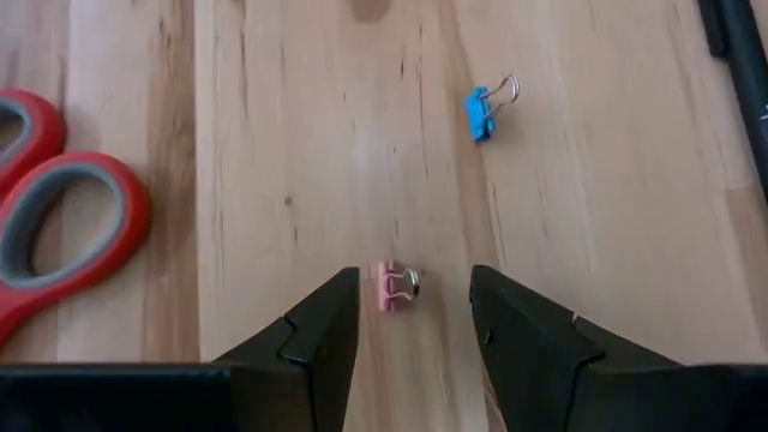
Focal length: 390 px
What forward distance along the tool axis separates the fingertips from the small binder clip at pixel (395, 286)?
~1.1 cm
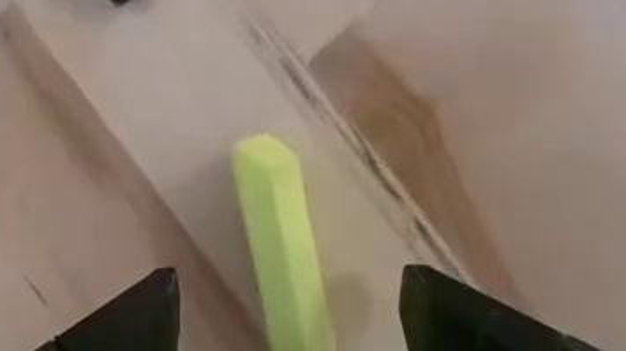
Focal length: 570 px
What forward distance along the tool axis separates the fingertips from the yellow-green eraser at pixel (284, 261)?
~0.5 cm
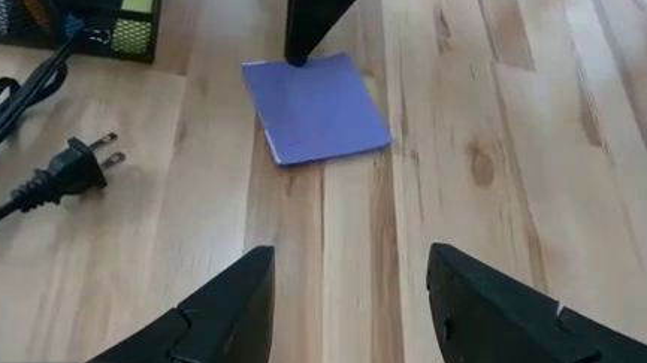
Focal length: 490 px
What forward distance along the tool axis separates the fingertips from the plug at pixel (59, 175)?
~11.5 cm
